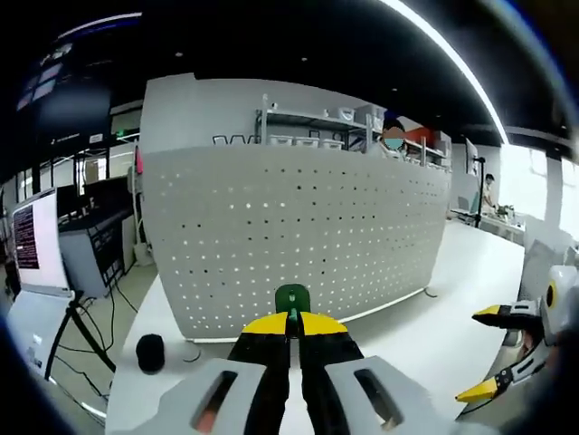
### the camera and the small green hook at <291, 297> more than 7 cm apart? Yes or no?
yes

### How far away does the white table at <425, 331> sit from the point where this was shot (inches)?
Around 12.8 in.

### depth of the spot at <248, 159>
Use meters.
0.259 m.

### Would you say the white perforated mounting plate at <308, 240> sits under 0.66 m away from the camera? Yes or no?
yes

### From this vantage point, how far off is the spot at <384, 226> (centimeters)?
Around 36.3 cm.

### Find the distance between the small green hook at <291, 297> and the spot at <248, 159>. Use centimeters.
The distance is about 20.4 cm.

